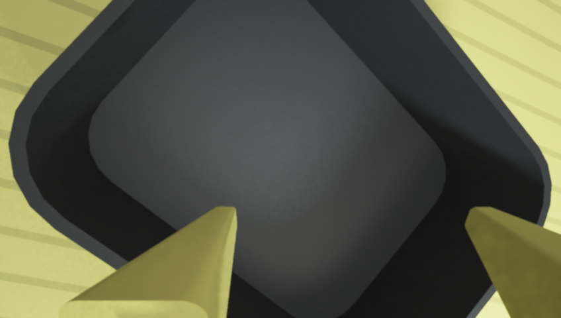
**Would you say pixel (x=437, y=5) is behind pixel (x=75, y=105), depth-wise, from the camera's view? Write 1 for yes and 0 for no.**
1

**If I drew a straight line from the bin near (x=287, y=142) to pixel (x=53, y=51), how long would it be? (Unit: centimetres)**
15.4

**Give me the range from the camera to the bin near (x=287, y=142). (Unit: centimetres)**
24.0

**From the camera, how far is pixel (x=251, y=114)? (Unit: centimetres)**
23.1

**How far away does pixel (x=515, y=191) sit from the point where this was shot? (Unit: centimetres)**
21.6

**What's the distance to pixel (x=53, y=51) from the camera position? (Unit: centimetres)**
20.1

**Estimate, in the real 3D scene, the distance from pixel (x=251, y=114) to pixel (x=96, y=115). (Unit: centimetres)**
9.6

